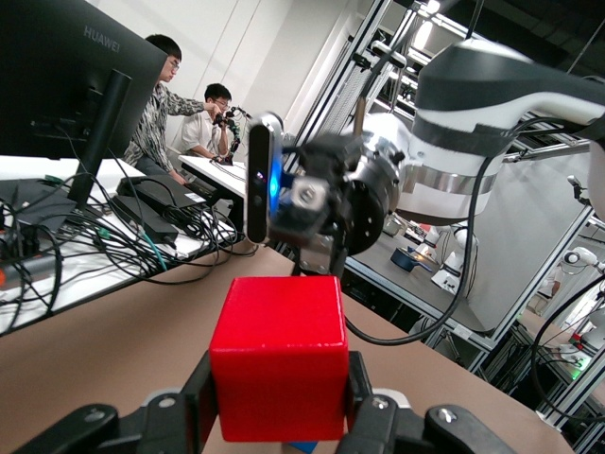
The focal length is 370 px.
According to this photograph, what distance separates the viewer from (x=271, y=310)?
0.463 feet

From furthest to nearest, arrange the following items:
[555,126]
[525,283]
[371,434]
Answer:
[525,283] → [555,126] → [371,434]

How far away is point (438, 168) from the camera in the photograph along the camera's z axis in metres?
0.345

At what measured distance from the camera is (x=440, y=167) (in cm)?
34.3

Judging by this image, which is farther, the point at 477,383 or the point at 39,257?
the point at 477,383

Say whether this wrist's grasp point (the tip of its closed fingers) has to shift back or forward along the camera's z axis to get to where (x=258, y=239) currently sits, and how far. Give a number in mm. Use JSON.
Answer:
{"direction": "forward", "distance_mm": 93}

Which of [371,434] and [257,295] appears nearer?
[371,434]

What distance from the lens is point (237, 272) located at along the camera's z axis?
3.285 ft

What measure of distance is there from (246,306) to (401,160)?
0.259m

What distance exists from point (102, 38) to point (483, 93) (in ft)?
2.508

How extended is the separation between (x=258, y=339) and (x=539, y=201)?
2.554m

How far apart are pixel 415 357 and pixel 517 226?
1602 millimetres

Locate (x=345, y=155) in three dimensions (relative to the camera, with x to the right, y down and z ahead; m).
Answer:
(0.029, -0.055, 0.266)

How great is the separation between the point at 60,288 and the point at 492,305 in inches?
81.64

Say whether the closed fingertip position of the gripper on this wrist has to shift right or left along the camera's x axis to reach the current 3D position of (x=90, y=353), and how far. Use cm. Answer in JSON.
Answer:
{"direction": "left", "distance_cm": 29.1}

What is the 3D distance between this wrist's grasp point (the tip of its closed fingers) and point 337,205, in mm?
133

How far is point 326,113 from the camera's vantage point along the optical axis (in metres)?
1.194

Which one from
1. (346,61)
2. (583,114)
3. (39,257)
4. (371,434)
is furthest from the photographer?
(346,61)

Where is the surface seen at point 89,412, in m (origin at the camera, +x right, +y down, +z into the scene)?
(-0.063, 0.053, 0.105)

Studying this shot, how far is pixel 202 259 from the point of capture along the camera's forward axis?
0.961 meters

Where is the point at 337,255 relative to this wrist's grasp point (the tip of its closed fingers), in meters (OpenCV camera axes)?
(0.037, -0.042, 0.133)

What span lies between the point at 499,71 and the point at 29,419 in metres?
0.568

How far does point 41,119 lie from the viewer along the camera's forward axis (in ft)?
2.281

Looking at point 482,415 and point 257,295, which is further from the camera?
point 482,415

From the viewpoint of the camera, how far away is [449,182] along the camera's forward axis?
1.137 feet

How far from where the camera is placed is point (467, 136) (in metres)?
0.316

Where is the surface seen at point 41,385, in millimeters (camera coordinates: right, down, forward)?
(-314, 183, 431)
